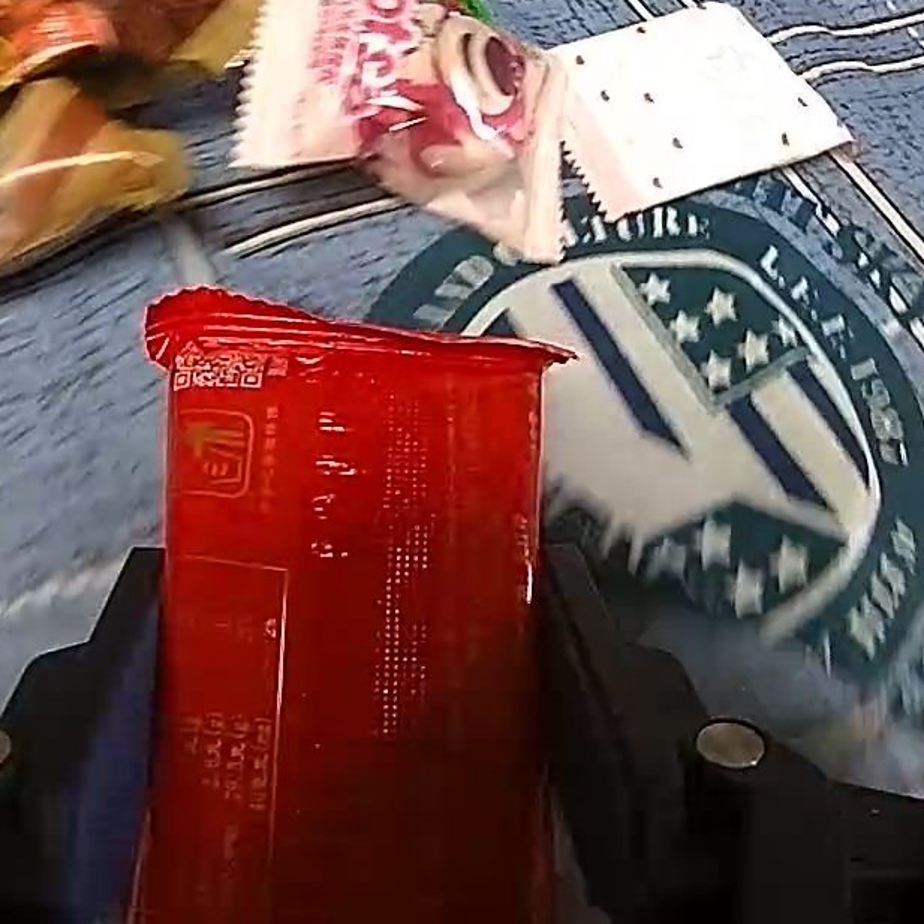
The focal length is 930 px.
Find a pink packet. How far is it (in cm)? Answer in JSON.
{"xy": [366, 68], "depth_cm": 17.2}
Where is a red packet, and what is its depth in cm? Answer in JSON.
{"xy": [340, 899], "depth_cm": 9.0}
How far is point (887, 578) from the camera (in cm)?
14.1
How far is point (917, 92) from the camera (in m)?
0.218
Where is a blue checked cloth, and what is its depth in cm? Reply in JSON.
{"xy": [798, 447], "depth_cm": 15.8}
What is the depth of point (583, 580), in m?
0.107
